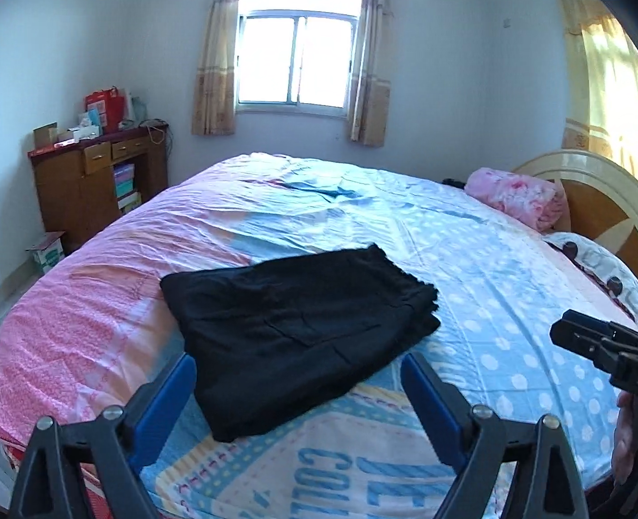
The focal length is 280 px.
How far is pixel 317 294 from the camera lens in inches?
12.83

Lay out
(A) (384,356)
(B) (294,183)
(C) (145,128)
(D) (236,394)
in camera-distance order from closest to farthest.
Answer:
(D) (236,394) < (A) (384,356) < (B) (294,183) < (C) (145,128)

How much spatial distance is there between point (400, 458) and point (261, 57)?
2630mm

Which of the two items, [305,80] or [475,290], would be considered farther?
[305,80]

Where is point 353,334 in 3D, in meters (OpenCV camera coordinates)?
(0.036, 0.076, 0.272)

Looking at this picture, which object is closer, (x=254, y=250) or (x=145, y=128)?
(x=254, y=250)

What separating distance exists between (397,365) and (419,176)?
230.4 cm

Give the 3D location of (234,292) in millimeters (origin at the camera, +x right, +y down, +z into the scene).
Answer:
(-92, 35, 288)

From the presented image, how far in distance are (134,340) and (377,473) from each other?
0.922ft

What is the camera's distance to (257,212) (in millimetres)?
568

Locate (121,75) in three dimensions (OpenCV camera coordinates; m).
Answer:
(-1.825, -1.847, 1.663)

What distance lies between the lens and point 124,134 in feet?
4.691

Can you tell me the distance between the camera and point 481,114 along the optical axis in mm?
1954

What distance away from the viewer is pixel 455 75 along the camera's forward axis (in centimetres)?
181.8

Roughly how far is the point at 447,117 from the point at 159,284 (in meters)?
2.532

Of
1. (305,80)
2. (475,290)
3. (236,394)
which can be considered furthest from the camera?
(305,80)

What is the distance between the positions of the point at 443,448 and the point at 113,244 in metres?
0.503

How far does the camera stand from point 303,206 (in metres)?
0.683

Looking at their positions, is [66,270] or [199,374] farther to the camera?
[66,270]

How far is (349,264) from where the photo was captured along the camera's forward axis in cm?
37.3

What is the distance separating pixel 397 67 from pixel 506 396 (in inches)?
95.85

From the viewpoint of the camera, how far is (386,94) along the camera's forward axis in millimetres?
1906

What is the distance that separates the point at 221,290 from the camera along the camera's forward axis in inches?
11.15
